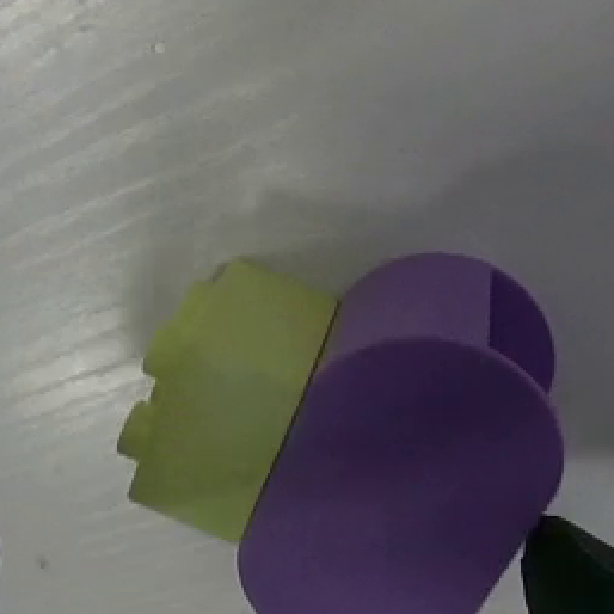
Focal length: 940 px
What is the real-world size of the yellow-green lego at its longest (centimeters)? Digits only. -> 4.4
